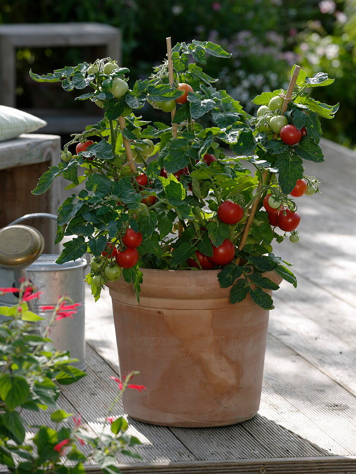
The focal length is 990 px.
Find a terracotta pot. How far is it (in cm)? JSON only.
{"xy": [190, 348], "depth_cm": 182.4}
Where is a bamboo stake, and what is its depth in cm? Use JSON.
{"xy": [174, 111], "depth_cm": 190.3}
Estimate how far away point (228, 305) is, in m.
1.817
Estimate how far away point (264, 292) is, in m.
1.788
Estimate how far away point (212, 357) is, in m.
1.829
